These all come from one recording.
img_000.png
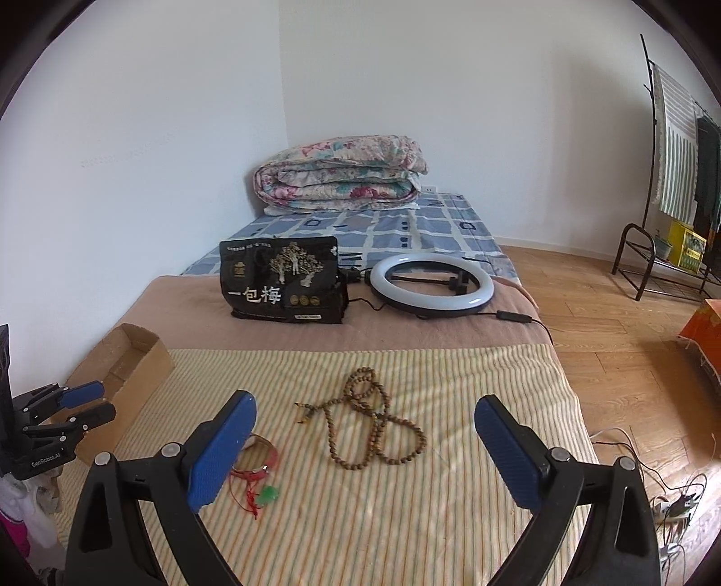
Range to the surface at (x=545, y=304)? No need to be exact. 1040 mm
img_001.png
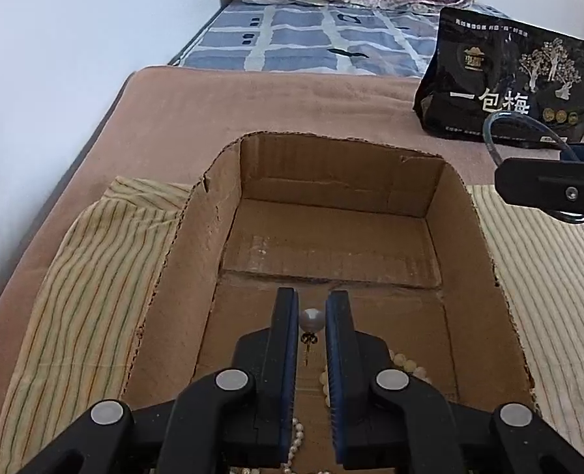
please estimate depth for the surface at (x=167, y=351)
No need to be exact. 188 mm
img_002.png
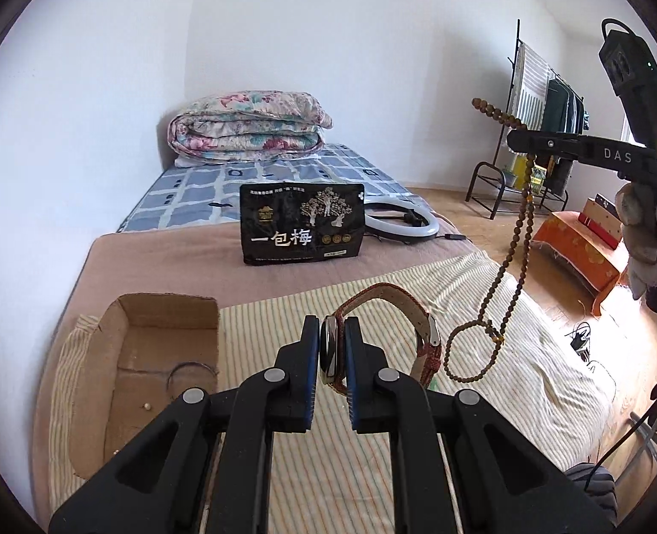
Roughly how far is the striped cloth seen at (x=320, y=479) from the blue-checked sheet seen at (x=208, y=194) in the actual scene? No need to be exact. 805 mm
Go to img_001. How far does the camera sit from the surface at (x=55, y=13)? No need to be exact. 296 mm
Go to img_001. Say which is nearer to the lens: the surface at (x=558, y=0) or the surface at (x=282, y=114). the surface at (x=282, y=114)
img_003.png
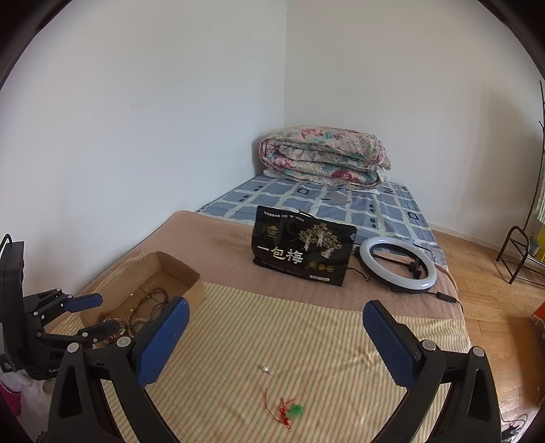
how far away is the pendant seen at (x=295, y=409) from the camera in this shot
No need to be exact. 236 mm
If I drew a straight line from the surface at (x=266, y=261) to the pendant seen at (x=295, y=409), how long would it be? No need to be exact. 350 mm
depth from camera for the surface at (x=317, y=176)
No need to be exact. 1137 mm
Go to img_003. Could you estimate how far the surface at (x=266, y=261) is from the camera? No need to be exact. 518 mm
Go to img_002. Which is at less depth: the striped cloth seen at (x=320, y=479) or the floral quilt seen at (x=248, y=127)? the striped cloth
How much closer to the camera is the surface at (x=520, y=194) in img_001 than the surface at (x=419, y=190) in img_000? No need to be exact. 909 mm
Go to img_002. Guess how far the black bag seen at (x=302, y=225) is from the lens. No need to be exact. 477 mm
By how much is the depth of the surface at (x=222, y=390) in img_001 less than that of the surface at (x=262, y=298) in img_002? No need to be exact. 340 mm
